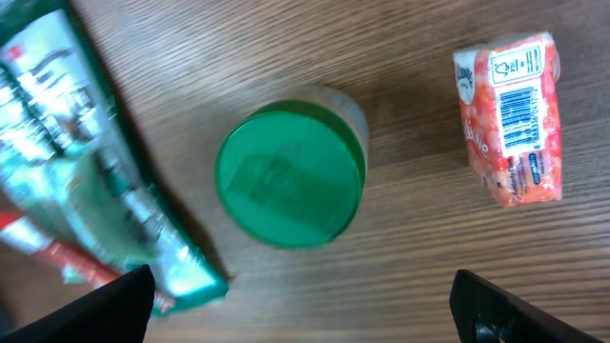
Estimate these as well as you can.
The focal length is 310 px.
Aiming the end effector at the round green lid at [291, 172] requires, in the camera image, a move up.
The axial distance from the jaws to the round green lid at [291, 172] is 4.6cm.
